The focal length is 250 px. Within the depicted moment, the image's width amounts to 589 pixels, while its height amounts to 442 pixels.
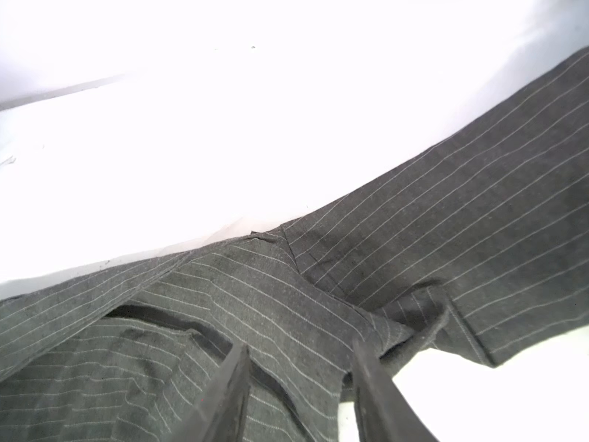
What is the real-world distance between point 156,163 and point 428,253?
0.291m

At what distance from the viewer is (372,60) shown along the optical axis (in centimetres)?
23.8

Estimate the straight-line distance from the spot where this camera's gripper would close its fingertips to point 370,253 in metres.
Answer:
0.118

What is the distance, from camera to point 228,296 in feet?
0.701

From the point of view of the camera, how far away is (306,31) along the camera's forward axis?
10.51 inches

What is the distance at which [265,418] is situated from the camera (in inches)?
7.18

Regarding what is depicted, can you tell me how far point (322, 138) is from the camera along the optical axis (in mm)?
236

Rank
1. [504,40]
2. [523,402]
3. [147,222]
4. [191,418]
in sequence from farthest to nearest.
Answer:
[147,222], [504,40], [523,402], [191,418]

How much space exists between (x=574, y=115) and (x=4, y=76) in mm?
667

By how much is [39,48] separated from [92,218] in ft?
0.757

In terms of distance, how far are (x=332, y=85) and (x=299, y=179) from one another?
0.096m

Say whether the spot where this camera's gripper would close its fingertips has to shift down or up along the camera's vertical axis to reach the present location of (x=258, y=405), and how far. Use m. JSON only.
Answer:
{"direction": "down", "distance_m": 0.078}

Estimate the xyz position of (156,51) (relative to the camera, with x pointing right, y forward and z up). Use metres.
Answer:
(-0.180, 0.322, 0.209)

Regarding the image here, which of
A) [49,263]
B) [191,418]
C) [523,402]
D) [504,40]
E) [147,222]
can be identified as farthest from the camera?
[49,263]

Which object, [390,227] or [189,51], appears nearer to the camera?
[390,227]

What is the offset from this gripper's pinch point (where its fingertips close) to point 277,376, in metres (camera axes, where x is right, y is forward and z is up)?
(-0.012, 0.083, -0.055)

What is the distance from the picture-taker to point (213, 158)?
0.876 feet

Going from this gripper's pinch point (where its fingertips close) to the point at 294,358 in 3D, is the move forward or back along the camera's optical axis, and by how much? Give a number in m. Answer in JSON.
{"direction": "forward", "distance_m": 0.076}

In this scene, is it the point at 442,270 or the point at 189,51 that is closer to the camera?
the point at 442,270

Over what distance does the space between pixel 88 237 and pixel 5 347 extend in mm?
119

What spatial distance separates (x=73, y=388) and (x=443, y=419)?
1.089 feet

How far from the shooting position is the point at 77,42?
12.38 inches

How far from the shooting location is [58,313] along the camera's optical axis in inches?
9.88

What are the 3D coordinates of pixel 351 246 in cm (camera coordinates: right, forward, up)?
(4.6, 20.1, -1.9)

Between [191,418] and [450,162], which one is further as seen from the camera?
[450,162]

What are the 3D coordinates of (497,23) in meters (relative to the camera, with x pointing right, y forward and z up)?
(0.179, 0.212, 0.163)

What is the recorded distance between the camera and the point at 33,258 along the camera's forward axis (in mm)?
314
